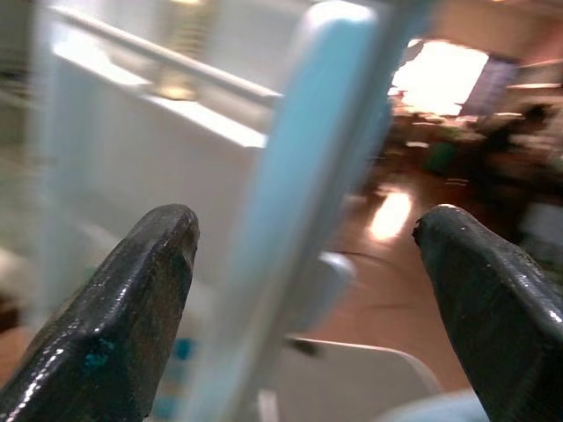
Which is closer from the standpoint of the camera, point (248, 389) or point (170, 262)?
point (170, 262)

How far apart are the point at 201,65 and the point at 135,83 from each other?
0.10m

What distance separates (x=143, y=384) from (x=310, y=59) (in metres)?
0.22

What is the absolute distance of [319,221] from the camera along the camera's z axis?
1.071ft

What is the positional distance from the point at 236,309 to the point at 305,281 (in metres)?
0.07

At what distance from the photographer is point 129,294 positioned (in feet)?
0.20

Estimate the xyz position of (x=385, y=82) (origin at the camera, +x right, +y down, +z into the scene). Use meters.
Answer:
(0.081, -0.099, 0.277)

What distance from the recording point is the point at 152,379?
0.07 metres

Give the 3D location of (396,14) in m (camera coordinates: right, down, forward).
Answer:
(0.083, -0.141, 0.256)

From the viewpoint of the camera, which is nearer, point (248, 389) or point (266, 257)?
point (266, 257)

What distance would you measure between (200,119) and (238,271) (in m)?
0.13

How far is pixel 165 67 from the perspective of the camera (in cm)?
29.9

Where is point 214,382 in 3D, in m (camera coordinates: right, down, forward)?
(-0.074, 0.191, 0.386)

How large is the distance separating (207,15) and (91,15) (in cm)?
17.7

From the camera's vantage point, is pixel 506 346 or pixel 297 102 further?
pixel 297 102

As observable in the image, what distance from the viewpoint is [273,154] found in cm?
26.4

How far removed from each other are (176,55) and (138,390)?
0.28 m

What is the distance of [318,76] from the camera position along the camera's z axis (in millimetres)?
253

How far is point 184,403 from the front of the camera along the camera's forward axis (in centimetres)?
36.8

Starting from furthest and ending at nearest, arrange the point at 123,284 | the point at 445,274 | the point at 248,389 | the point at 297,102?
the point at 248,389
the point at 297,102
the point at 445,274
the point at 123,284

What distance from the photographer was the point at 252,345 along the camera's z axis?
387 mm

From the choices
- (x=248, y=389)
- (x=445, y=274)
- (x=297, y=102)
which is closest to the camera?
(x=445, y=274)

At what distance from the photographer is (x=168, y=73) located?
11.87 inches
